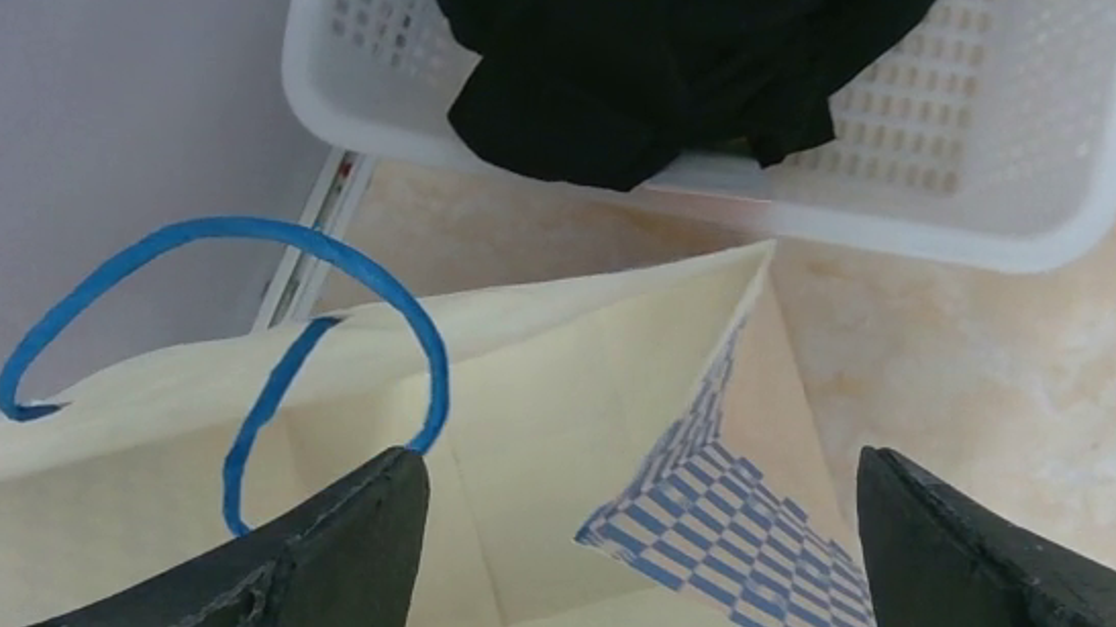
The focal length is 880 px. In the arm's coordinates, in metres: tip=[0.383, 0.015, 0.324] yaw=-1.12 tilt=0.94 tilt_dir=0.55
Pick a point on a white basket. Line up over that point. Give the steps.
White basket: pixel (976, 164)
Where the gripper would land: (721, 435)
Gap right in the picture ≈ 0.124 m
Gap up in the picture ≈ 0.131 m
Picture right, in the arm's axes = (cos(yaw), sin(yaw)) = (cos(-1.12), sin(-1.12)) = (0.436, -0.900)
Picture up, in the arm's axes = (-sin(yaw), cos(yaw)) = (0.900, 0.436)
Move = gap right × picture right + gap up × picture up = 0.124 × (0.436, -0.900) + 0.131 × (0.900, 0.436) = (0.172, -0.054) m
Target = tip + move = (0.383, 0.015) + (0.172, -0.054) = (0.555, -0.039) m
Distance to move = √(0.172² + (-0.054)²) = 0.180 m
Lined up to begin with (within 0.02 m)? 0.180 ≥ 0.02, so no
